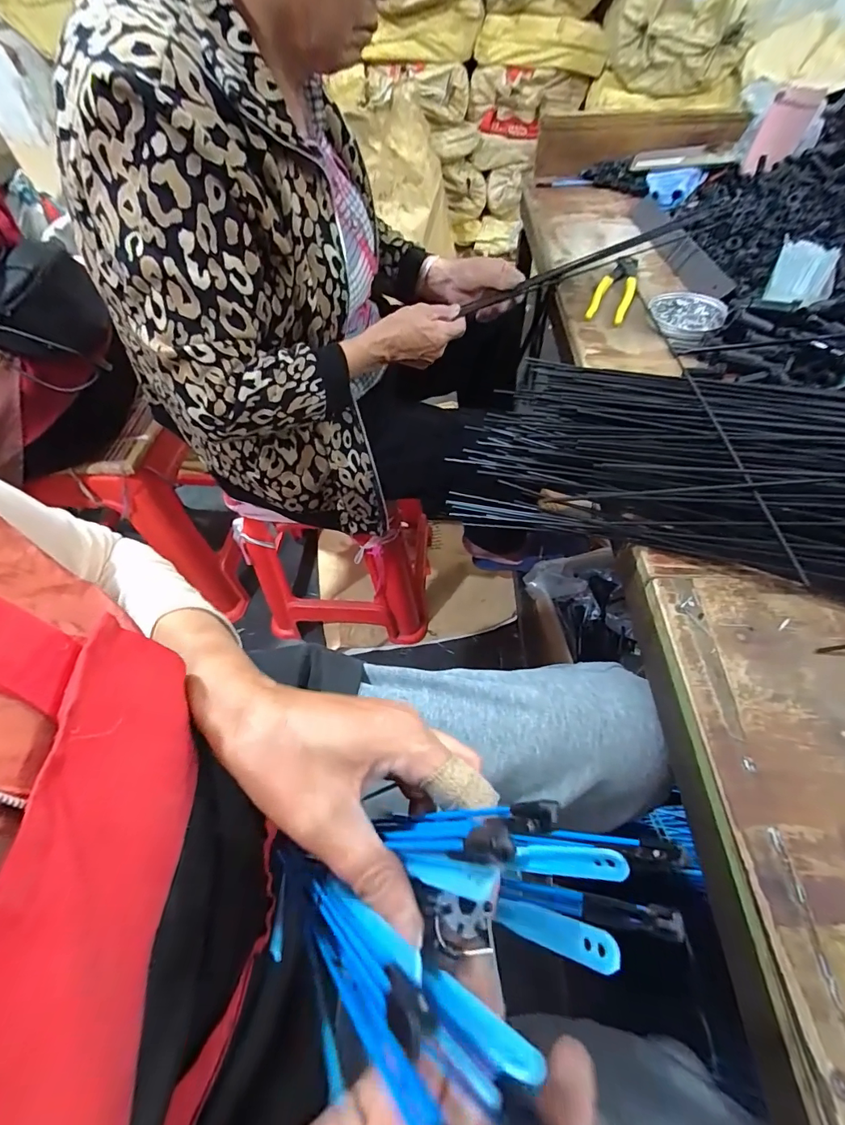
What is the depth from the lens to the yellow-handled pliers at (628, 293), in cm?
59.8
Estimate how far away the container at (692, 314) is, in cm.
55.1
